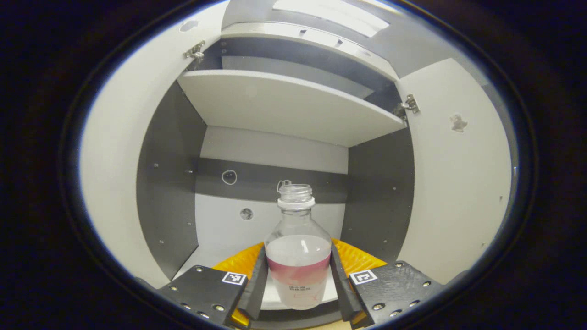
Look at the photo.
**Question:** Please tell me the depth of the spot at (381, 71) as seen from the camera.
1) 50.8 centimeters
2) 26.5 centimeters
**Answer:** 2

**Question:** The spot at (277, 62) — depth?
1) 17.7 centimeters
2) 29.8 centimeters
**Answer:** 2

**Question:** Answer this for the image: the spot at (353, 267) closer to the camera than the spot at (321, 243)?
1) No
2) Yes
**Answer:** 2

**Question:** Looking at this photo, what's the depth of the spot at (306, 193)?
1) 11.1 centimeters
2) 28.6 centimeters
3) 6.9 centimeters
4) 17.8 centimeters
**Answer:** 1

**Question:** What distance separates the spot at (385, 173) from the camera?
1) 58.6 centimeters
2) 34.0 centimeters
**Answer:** 2

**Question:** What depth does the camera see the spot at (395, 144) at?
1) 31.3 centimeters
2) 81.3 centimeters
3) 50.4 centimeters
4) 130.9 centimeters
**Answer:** 1

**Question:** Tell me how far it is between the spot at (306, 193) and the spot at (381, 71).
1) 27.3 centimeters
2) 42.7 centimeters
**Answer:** 2

